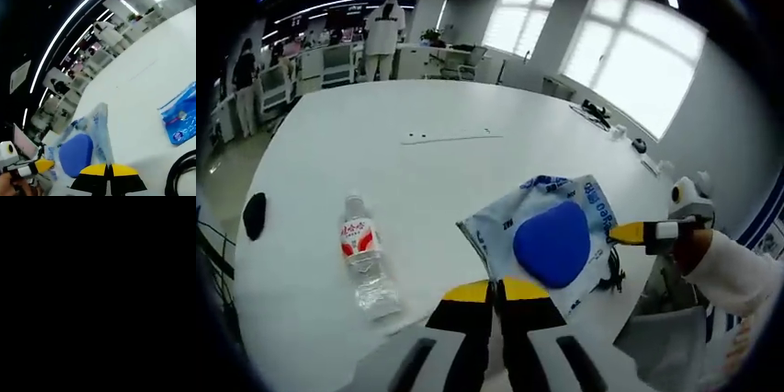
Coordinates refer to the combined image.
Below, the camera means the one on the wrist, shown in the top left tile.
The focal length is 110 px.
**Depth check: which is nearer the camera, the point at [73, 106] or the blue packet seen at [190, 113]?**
The blue packet seen at [190, 113].

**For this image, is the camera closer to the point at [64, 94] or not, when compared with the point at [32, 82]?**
Yes.

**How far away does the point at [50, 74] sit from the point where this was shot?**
Approx. 4.74 m.

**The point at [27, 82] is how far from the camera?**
Approx. 3.80 m.

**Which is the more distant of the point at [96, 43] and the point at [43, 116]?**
The point at [43, 116].

